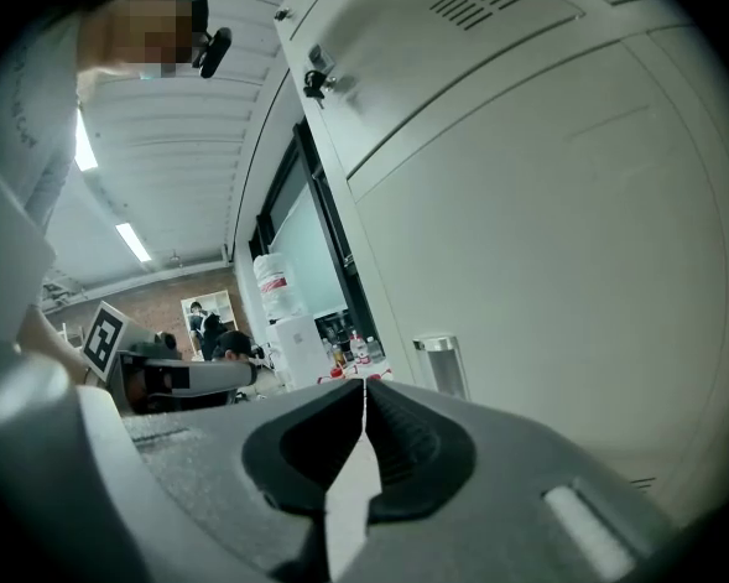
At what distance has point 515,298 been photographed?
0.339 feet

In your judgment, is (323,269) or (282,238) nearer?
(323,269)

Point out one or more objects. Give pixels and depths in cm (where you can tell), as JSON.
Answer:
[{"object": "metal handle", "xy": [441, 362], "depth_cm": 15.3}, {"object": "locker door", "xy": [561, 254]}]

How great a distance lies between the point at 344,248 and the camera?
1.377m

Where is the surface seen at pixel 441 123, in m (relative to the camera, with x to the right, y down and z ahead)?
(0.057, -0.124, 0.103)

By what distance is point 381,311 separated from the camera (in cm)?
19.4

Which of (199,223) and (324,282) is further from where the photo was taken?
(199,223)

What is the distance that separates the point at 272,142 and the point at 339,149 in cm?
216.9

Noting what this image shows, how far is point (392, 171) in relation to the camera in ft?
0.475

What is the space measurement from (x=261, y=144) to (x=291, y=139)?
32.1 centimetres

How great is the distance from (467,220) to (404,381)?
0.170 meters

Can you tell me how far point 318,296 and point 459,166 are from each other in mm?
1930

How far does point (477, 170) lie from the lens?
0.100 m

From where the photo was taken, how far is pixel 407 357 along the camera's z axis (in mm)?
184

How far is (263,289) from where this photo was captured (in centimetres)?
120.0

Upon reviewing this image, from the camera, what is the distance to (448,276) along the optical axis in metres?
0.135

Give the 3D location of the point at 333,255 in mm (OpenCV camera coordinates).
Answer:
(-234, -271, 1381)

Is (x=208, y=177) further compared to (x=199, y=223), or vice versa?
(x=199, y=223)
